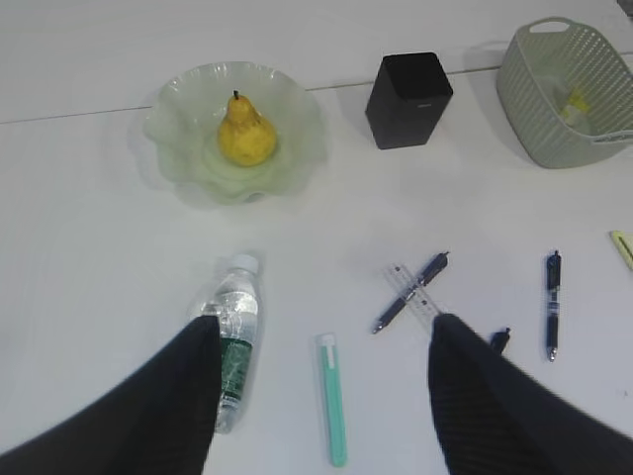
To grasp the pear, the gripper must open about 7 cm.
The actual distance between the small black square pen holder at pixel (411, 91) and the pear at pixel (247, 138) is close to 21 cm.
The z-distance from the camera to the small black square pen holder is 60 cm.
